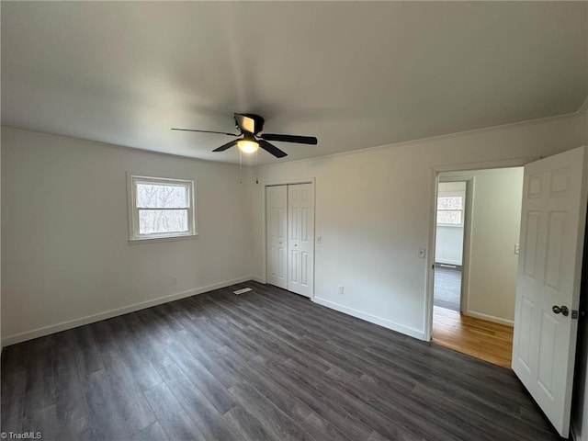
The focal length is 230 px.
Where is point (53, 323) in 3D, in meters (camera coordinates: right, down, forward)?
(-3.03, 1.30, 2.94)

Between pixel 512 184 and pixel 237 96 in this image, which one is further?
pixel 512 184

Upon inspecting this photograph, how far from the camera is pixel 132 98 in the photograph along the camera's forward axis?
6.10 feet

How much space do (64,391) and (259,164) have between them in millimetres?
4075

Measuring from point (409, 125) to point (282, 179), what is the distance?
8.21ft

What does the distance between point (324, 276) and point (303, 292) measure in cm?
63

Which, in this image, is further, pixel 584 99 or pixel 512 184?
pixel 512 184

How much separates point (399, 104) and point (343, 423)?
2.55 meters

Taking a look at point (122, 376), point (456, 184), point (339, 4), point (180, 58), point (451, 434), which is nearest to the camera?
point (339, 4)

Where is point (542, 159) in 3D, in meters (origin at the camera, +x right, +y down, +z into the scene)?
(2.16, -0.53, 2.03)

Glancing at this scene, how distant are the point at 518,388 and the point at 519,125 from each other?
2472mm

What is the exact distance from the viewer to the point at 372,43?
1.22 meters

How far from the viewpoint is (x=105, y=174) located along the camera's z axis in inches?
128

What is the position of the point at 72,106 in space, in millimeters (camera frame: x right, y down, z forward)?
(-1918, -989, 2020)

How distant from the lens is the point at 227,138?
292cm

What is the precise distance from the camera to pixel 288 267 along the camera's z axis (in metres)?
4.54

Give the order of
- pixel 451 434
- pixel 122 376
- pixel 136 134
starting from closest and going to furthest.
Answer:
pixel 451 434, pixel 122 376, pixel 136 134

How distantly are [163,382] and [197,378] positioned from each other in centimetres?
30

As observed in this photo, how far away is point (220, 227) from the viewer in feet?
15.1

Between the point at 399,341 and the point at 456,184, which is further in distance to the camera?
the point at 456,184

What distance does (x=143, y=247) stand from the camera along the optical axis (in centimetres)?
367

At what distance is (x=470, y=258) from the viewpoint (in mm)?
3553

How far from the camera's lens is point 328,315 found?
356 cm
